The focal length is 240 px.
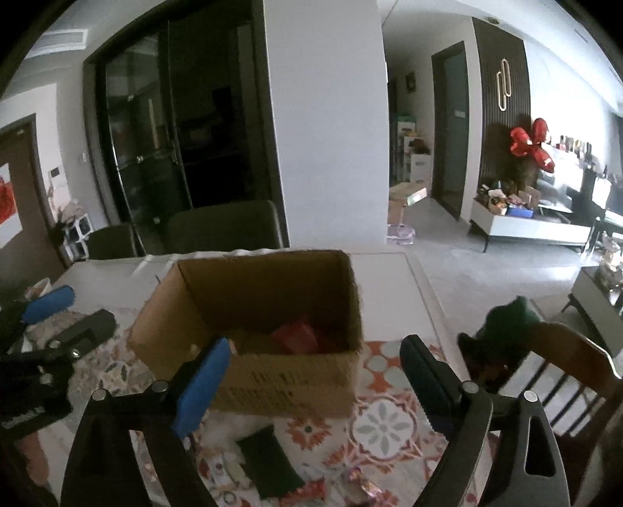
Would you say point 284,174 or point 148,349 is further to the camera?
point 284,174

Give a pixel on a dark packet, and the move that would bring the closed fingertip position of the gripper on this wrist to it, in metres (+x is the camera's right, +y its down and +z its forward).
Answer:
[269,463], offset (-0.052, 0.178, 0.066)

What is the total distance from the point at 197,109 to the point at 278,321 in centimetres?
151.9

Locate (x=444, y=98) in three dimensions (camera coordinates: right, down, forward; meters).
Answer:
(1.668, -2.204, 2.190)

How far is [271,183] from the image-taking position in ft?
4.158

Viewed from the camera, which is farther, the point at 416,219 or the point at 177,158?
the point at 416,219

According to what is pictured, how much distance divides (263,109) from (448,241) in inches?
75.61

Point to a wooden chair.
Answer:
[565, 362]

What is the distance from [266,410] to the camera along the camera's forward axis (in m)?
0.240

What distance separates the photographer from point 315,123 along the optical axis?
1.070 metres

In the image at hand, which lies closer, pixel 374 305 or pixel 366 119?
pixel 374 305

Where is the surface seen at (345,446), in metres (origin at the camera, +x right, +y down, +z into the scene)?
(0.035, 0.207, 0.222)

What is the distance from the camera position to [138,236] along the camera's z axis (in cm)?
160.7

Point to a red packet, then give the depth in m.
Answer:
(296, 334), 0.315 m

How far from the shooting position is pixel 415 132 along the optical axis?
3169mm

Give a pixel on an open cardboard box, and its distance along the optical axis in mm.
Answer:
[287, 386], 193 mm

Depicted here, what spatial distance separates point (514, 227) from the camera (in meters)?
1.595

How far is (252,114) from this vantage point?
1.164 meters

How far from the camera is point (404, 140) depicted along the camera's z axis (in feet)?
10.089

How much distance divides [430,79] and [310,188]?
279.1cm

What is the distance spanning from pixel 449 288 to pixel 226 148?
1.778 meters
